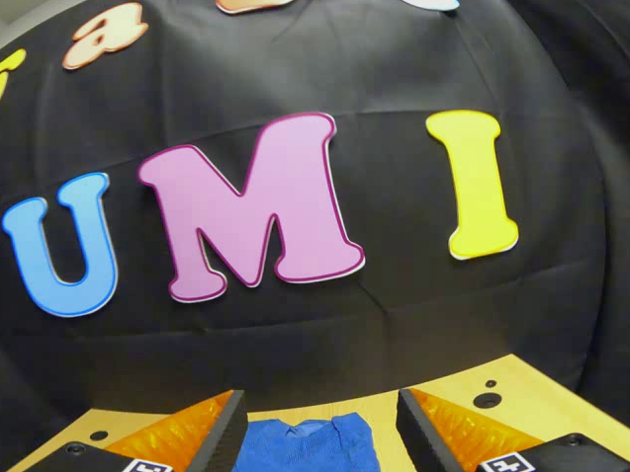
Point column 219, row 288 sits twenty inches from the camera.
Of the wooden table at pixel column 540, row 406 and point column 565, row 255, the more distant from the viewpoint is point column 565, row 255.
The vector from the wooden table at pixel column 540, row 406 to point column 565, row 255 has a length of fifteen inches.
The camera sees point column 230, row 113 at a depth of twenty inches.
